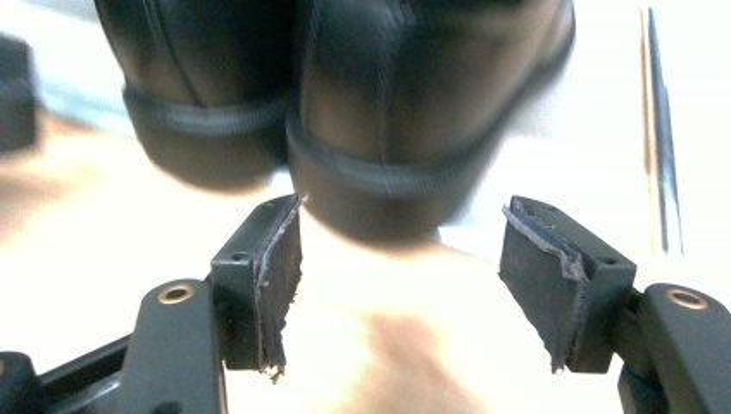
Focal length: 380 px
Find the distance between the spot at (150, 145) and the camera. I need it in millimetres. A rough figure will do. 166 mm
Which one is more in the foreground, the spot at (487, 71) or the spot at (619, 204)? The spot at (487, 71)
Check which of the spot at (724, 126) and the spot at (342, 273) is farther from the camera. The spot at (724, 126)
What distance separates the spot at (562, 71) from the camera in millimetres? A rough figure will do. 228 mm
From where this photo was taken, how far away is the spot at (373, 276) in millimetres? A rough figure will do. 155 mm
